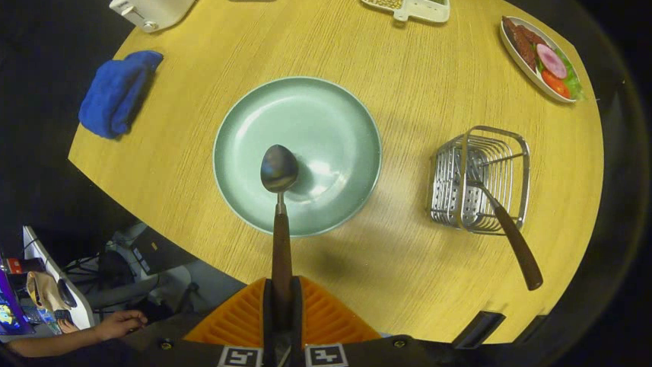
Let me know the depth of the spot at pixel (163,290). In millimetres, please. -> 1075
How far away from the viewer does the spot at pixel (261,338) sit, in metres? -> 0.078
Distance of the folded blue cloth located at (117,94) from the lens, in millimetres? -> 286
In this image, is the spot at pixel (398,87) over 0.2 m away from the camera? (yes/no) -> yes
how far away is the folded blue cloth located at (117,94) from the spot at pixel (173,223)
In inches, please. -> 11.0
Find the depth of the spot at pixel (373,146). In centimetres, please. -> 28.3
